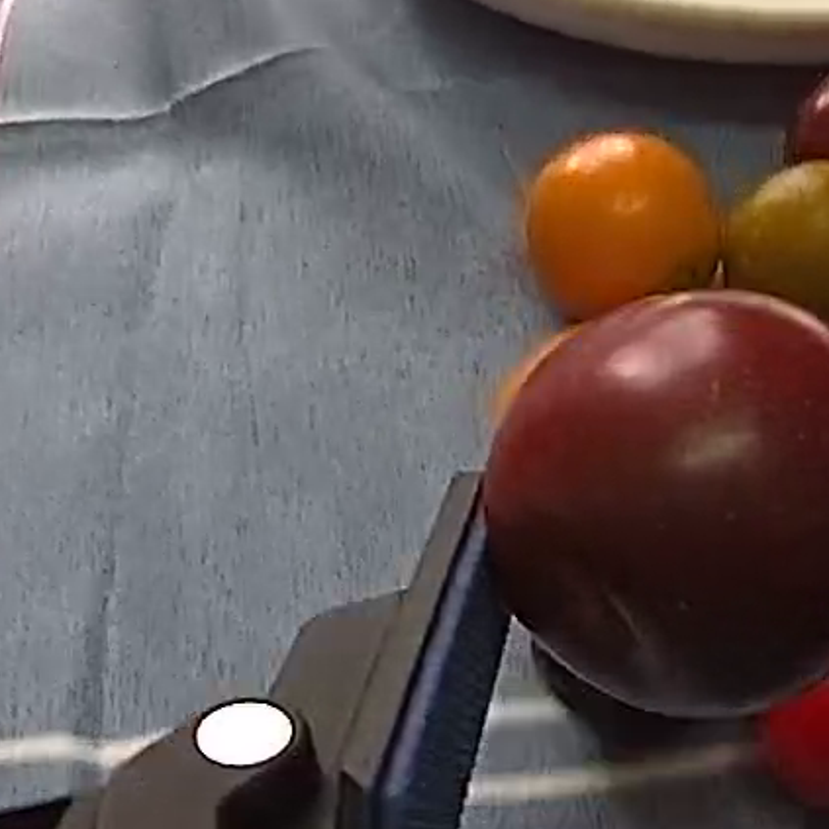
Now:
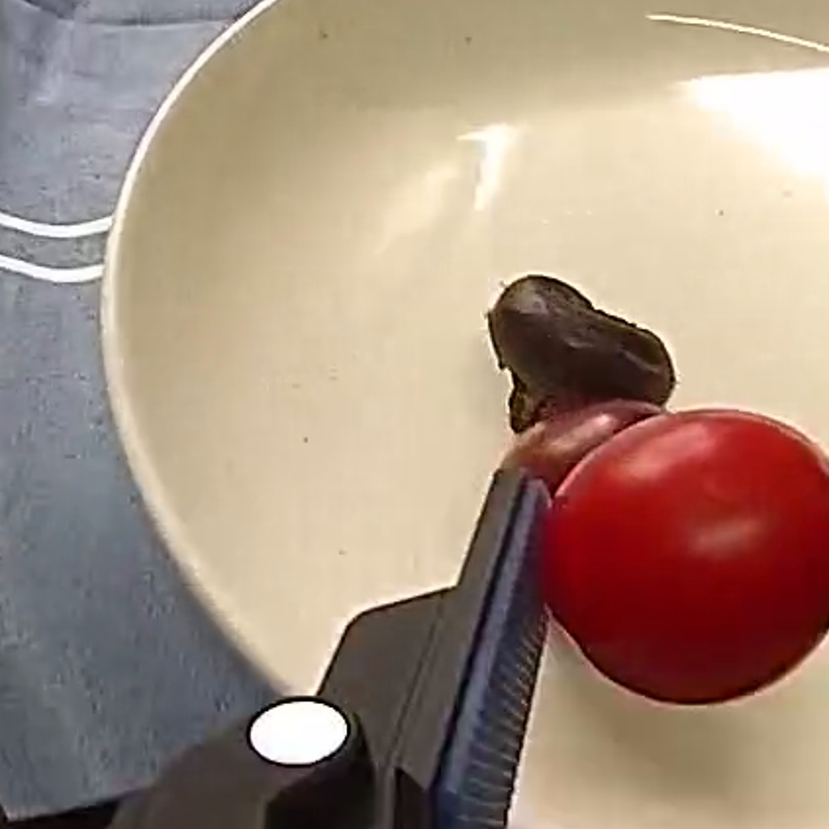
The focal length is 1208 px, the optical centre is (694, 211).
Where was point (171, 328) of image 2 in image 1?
out of view
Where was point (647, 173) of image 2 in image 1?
out of view
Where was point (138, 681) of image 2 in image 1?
[323, 5]
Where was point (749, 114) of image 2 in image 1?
out of view
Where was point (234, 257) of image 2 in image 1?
out of view
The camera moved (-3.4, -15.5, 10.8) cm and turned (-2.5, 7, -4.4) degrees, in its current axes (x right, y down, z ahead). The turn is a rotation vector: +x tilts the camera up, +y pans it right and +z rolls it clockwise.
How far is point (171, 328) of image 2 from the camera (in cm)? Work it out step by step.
In image 1: out of view, so can't triangulate
Depth by eye ≈ 21.0 cm
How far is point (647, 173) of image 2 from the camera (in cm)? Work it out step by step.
In image 1: out of view, so can't triangulate
Depth by eye ≈ 29.8 cm
